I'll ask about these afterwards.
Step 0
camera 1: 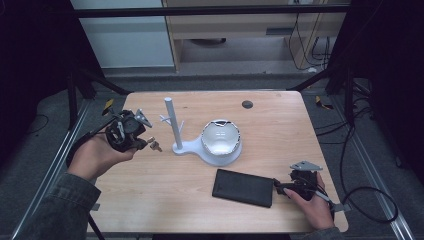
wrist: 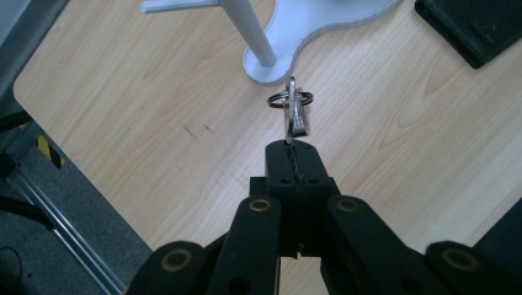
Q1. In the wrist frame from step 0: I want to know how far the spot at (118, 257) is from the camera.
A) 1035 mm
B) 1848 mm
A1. A

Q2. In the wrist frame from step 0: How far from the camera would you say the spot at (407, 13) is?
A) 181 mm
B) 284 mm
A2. B

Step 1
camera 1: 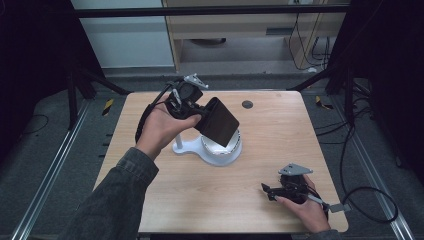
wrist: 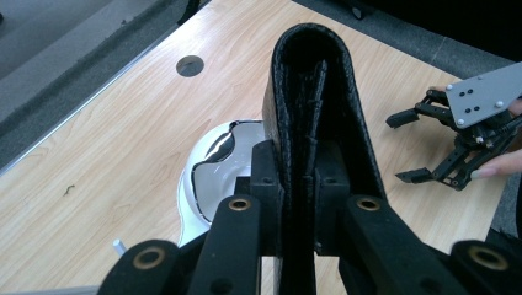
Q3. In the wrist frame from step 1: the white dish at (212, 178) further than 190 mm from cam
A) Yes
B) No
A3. A

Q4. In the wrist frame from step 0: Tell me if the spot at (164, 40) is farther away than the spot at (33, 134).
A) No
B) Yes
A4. A

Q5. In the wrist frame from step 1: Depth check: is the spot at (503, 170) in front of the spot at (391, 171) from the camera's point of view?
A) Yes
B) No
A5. A

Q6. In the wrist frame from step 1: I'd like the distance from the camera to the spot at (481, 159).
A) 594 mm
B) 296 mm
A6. B

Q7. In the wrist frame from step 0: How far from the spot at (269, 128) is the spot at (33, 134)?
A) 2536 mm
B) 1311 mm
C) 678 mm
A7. B

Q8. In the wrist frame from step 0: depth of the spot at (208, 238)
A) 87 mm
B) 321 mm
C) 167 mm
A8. B

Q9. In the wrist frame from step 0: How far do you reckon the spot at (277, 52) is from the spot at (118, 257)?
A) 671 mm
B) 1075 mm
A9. B

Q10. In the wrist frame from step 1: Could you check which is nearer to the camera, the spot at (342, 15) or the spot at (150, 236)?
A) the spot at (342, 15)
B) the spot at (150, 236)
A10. B

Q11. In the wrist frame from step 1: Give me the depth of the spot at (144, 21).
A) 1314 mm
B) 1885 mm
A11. A

